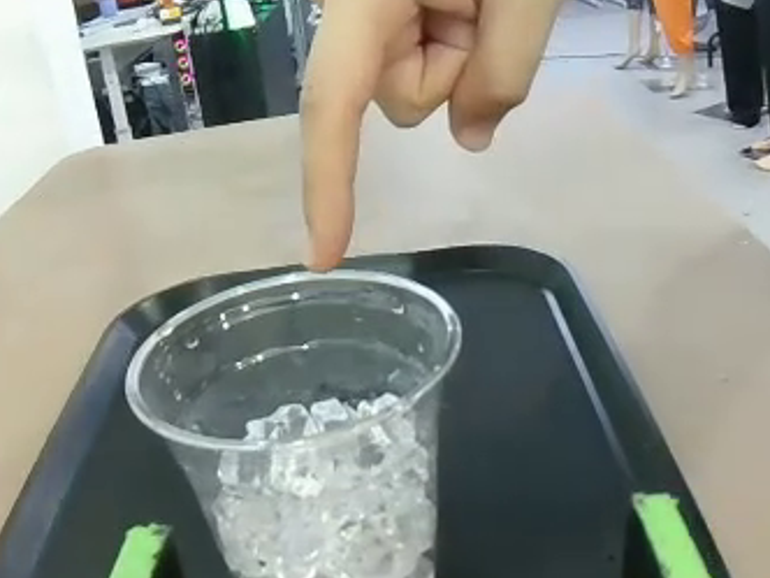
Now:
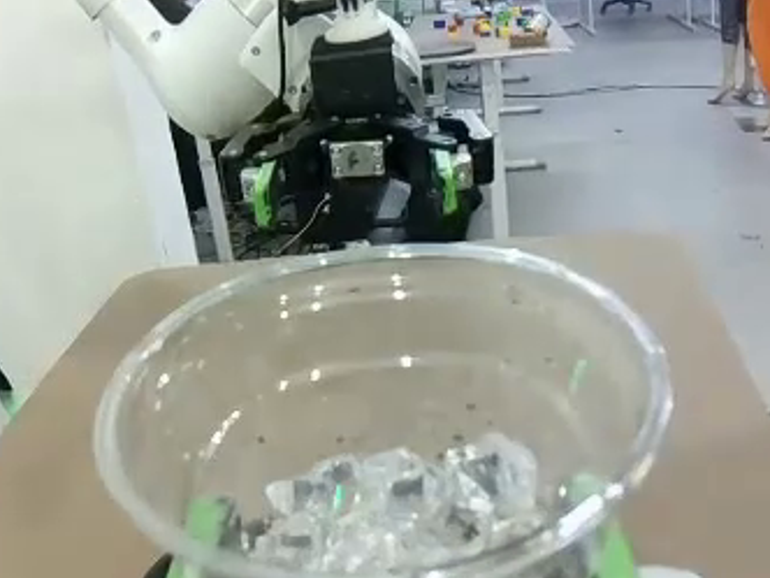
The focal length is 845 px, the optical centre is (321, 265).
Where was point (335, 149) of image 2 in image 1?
out of view
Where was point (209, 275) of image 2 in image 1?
[147, 142]
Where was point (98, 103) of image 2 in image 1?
[20, 51]
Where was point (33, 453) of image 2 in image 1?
out of view
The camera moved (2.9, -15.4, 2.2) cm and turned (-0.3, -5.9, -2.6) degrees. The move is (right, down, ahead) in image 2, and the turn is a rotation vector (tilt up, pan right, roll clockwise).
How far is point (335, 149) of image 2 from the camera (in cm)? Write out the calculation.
In image 1: out of view, so can't triangulate
Depth ~ 46.7 cm
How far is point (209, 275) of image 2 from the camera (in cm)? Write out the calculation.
In image 1: (147, 142)
Lens distortion: small
Corrected for the turn = (147, 142) rotated by (0.3, 5.9, 2.6) degrees = (242, 134)
Disparity in y = 134 - 275 = -141 px
Pixels from centre = 134 - 265 = -131 px
Depth = (focal length * move down - pixels from centre * move ahead) / disparity = (845 * (-15.4) - (-131) * 2.2) / (-141) = (-13013 - (-288.2)) / (-141) = -12724.8 / (-141) = 90.2 cm
